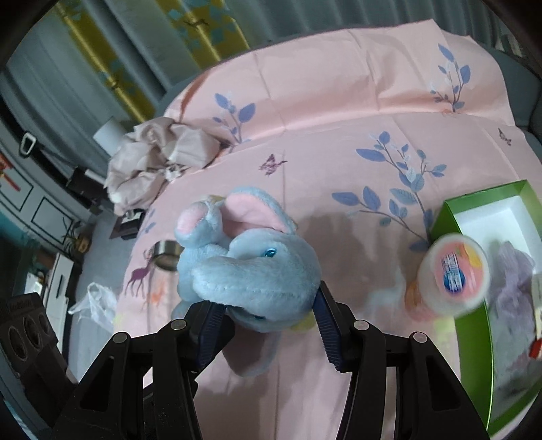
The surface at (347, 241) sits 25.6cm from the camera.
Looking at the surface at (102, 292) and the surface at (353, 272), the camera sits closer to the surface at (353, 272).
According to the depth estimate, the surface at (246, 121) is 46.4cm from the camera.
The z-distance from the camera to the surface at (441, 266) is 10.9cm.
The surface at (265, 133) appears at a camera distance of 47.8cm.
